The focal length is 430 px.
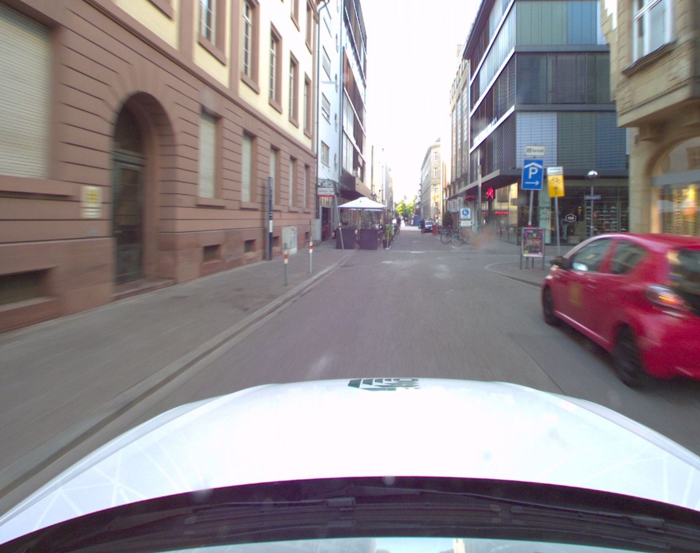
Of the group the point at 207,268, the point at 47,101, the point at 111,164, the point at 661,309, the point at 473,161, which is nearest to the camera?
the point at 661,309

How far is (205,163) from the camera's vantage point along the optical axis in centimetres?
1086

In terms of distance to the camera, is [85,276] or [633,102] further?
[633,102]

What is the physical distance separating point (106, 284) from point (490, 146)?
27.8 m

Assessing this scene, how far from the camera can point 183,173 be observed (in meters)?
9.36

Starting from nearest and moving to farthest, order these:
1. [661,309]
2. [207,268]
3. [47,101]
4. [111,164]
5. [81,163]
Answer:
1. [661,309]
2. [47,101]
3. [81,163]
4. [111,164]
5. [207,268]

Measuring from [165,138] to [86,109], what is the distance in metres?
2.41

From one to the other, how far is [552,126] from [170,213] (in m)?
21.0

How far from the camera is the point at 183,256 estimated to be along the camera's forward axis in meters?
9.59

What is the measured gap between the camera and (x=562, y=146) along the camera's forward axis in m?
22.2

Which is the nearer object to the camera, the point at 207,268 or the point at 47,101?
the point at 47,101

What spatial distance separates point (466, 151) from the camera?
43310mm

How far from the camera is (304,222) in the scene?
20911 millimetres

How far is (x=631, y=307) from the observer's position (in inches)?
157

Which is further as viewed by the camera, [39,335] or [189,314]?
[189,314]

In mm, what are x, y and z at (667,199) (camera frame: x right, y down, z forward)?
(8354, -1981, 10585)

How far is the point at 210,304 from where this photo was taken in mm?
7676

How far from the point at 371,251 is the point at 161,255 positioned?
1165cm

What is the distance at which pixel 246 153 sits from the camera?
13543 mm

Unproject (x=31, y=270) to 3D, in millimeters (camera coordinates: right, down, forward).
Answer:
(-4067, -112, 5853)

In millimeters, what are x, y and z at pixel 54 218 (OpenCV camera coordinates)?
(-4028, -826, 6124)

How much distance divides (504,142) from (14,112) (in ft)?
81.6

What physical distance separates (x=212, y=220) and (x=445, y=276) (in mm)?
6191
